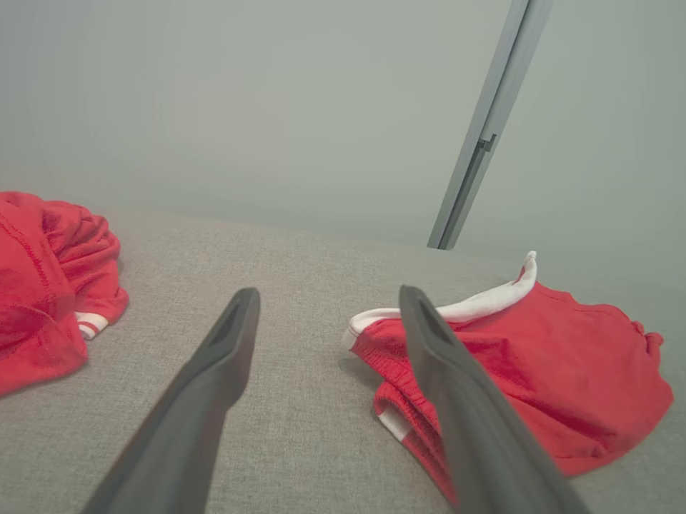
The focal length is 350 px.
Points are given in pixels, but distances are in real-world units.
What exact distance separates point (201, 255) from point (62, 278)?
0.440ft

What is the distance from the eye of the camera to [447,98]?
656mm

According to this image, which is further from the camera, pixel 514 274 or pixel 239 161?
pixel 239 161

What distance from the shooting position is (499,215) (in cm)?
80.1

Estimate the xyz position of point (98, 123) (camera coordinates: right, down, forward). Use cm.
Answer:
(-42.9, -23.4, 59.9)

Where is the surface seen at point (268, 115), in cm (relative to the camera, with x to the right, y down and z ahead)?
(-13.5, -25.4, 63.0)

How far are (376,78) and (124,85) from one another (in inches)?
16.99

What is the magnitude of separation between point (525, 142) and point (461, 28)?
26.0 centimetres

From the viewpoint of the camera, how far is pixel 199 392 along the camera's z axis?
6.9 centimetres

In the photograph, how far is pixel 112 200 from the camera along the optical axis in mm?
667

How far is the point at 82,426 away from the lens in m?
0.182

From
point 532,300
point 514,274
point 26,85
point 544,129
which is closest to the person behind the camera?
point 532,300

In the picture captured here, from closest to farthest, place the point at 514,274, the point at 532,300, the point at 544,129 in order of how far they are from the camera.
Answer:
1. the point at 532,300
2. the point at 514,274
3. the point at 544,129

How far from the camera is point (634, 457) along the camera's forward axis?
0.232 metres

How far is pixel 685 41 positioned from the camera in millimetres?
635

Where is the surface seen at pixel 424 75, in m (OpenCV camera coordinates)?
(0.144, -0.325, 0.630)

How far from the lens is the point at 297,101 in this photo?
0.625 metres

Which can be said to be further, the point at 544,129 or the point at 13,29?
the point at 544,129

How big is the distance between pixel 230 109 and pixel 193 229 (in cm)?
31.5

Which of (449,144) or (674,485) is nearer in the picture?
(674,485)

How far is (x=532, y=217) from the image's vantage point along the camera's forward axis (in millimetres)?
807

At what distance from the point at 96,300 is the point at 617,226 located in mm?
1006

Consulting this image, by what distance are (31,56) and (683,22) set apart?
114.1 cm
